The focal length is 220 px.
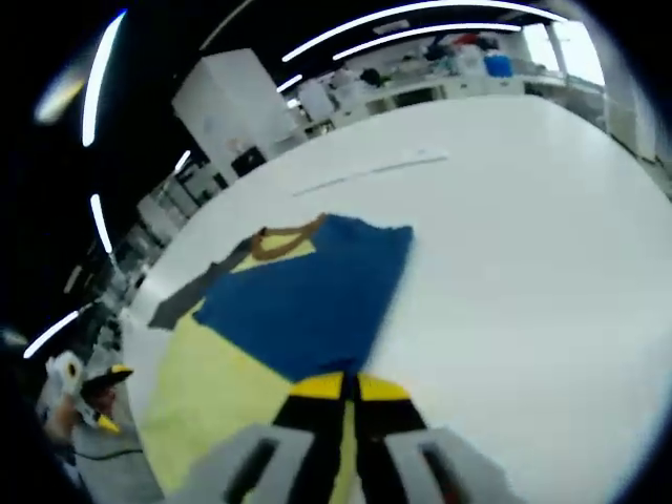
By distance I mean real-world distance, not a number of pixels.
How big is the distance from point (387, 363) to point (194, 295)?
1.251 ft

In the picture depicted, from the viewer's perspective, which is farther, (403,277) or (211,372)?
(211,372)

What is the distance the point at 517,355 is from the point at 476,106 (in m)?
0.66

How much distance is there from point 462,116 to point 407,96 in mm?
2672

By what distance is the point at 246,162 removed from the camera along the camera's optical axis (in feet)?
7.11

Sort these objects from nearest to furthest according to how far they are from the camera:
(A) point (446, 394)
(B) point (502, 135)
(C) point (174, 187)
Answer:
(A) point (446, 394)
(B) point (502, 135)
(C) point (174, 187)

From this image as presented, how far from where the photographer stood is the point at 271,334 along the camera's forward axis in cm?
18.2

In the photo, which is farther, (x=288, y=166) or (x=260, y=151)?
(x=260, y=151)

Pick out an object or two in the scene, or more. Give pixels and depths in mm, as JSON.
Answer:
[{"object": "thin pale strip", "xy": [370, 172], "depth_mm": 332}, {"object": "brown collar", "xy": [275, 246], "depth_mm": 289}]

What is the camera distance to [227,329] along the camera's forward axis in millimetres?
219

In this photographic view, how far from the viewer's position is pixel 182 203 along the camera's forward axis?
4.44 metres

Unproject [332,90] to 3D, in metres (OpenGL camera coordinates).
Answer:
(-0.146, 1.888, -1.720)

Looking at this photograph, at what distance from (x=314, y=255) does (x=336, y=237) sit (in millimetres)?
31

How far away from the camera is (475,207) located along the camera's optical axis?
17.9 cm

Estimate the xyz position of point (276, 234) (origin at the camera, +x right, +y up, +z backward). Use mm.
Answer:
(-103, 55, -312)

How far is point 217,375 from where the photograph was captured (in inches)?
7.10

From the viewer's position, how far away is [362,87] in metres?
1.74

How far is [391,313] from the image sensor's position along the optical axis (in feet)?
0.50
